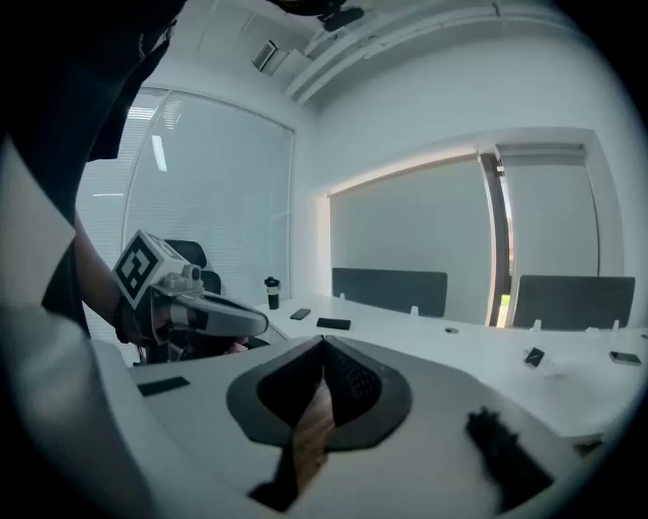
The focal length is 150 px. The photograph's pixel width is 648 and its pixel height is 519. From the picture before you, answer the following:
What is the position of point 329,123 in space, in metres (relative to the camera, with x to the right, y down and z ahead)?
(0.054, -1.404, 1.283)

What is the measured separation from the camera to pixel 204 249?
0.843m

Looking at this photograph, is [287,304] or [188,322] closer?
[188,322]

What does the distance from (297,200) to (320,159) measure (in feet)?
1.730

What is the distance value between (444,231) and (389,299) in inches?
20.52

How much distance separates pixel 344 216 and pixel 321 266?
1.654 feet

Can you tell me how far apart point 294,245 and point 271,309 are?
0.552 metres

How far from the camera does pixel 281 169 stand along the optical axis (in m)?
1.206

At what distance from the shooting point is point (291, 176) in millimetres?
1258

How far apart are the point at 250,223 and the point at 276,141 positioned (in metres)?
0.825

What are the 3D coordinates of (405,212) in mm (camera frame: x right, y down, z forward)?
(540, -306, 926)

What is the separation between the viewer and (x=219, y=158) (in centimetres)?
87.2

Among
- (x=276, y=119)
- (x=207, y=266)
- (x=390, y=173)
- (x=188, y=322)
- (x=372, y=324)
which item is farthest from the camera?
(x=276, y=119)

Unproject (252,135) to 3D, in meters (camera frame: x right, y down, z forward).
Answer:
(-0.606, -1.040, 1.016)

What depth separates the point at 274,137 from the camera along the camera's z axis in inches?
45.23

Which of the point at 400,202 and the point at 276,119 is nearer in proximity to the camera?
the point at 400,202

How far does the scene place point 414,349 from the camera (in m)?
0.466

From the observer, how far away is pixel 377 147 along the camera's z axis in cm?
90.6

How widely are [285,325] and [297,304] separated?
339 mm

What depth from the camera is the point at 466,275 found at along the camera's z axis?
2.178ft

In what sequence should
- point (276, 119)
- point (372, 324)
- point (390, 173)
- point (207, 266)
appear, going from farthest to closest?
point (276, 119), point (390, 173), point (207, 266), point (372, 324)

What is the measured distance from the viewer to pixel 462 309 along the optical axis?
670mm

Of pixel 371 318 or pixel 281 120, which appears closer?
pixel 371 318
